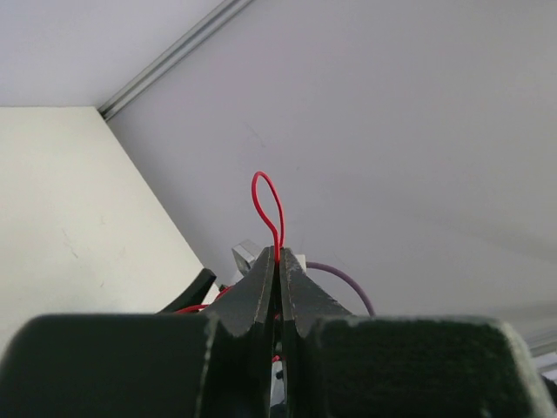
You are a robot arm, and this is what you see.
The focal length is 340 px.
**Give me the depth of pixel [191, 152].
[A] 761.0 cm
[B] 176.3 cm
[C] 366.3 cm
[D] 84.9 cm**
[D]

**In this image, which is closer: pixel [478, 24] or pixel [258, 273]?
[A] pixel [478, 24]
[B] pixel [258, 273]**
[B]

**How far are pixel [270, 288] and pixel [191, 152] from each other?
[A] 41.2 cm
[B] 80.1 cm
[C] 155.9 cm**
[B]

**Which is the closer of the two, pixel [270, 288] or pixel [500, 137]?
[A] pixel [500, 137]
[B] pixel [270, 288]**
[B]

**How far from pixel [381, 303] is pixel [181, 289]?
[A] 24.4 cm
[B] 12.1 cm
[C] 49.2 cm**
[C]

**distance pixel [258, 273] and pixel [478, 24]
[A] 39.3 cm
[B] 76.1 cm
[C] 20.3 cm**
[B]

